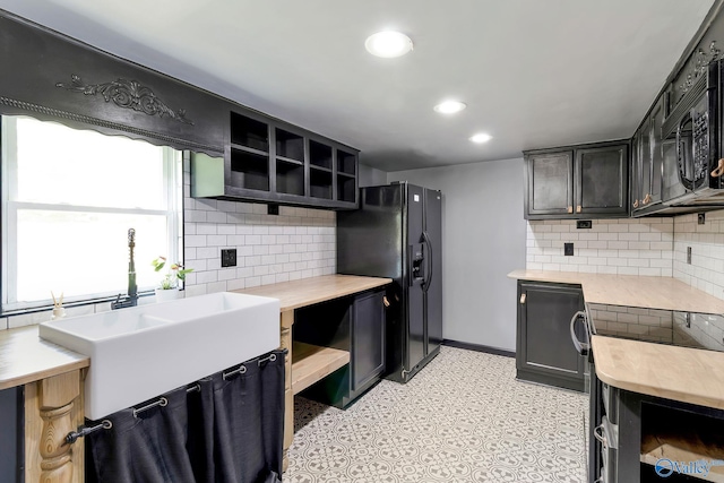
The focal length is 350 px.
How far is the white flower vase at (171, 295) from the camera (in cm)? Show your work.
Edges: (155, 295), (184, 294)
Actual span ~ 16.4 cm
Span in pixels = sqrt((184 - 155)**2 + (295 - 294)**2) = 29 px
Distance from the camera = focal length * actual span / span in pixels = 350 * 16.4 / 29 = 197.9 cm
